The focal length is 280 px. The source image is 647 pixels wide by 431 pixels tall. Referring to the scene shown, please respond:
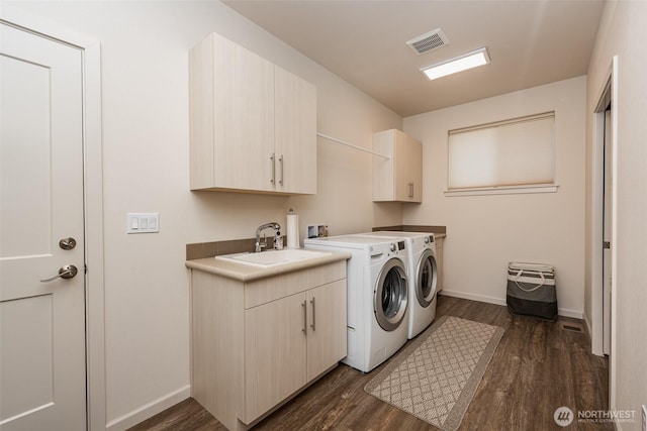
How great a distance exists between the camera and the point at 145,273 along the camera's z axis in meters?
1.58

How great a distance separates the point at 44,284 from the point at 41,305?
96mm

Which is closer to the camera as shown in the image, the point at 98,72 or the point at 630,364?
the point at 630,364

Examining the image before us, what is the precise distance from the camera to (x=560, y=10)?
193 centimetres

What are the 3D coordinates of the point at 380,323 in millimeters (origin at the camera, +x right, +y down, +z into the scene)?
(419, 794, 2059)

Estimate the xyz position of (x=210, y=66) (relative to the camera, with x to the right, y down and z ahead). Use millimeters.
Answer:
(-642, -853, 1598)

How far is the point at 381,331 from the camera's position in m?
2.08

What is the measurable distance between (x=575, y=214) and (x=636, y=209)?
237 centimetres

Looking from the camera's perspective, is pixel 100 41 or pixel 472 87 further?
pixel 472 87

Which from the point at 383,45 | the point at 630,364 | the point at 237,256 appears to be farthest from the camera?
the point at 383,45

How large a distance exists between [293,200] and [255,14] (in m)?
1.42

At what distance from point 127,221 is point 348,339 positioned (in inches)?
64.0

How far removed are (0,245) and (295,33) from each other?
7.34ft

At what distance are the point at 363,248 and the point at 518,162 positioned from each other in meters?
2.60

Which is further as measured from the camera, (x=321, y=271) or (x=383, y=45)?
(x=383, y=45)

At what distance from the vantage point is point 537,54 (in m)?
2.50

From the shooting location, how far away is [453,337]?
2.53 metres

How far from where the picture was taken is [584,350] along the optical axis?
226 cm

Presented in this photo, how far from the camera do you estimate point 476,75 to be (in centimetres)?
288

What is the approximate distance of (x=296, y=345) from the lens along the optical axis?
165 cm

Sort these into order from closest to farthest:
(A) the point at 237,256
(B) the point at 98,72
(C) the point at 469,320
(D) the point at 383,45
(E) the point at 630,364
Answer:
(E) the point at 630,364, (B) the point at 98,72, (A) the point at 237,256, (D) the point at 383,45, (C) the point at 469,320

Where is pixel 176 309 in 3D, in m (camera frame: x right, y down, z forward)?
(-0.89, 0.57, 1.70)

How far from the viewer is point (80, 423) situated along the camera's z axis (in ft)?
4.50
